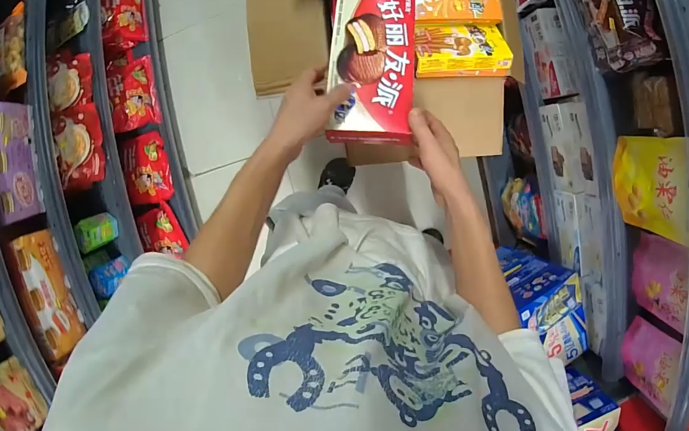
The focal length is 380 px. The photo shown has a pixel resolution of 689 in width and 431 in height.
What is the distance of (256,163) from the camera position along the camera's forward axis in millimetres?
410

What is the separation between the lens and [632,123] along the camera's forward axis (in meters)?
0.624

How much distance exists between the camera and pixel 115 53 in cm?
116.6

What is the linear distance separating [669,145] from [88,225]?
4.330 feet

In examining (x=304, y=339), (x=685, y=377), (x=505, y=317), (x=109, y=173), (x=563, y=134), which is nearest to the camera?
(x=304, y=339)

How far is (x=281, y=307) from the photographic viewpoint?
1.001 feet

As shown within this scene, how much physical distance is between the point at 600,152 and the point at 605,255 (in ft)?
0.808

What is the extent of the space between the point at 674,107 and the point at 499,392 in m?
0.671

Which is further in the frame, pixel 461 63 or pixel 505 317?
pixel 461 63

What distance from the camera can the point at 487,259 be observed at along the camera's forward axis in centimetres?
42.2

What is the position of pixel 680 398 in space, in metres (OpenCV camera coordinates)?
(0.644, 0.356, 0.459)

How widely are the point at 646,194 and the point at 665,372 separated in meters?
0.420

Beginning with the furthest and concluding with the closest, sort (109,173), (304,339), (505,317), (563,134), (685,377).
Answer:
1. (109,173)
2. (563,134)
3. (685,377)
4. (505,317)
5. (304,339)

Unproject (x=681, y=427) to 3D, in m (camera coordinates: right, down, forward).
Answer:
(0.678, 0.437, 0.458)

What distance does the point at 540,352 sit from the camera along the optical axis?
13.88 inches

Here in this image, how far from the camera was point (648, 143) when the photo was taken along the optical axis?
521mm

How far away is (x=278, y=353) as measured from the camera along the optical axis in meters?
0.236

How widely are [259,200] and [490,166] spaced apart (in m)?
1.037

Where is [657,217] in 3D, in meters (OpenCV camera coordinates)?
(0.578, -0.003, 0.536)

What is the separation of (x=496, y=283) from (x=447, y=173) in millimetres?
142

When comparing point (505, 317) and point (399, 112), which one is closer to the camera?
point (505, 317)

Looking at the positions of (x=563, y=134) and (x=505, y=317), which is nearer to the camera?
(x=505, y=317)

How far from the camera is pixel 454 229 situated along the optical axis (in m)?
0.442
